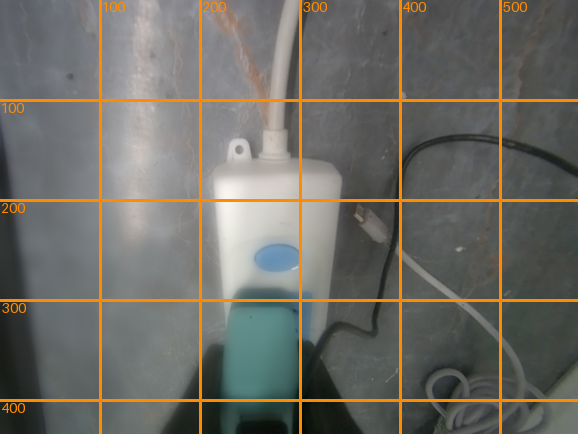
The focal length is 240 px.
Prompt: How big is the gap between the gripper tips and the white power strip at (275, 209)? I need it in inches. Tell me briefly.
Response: I estimate 2.1 inches.

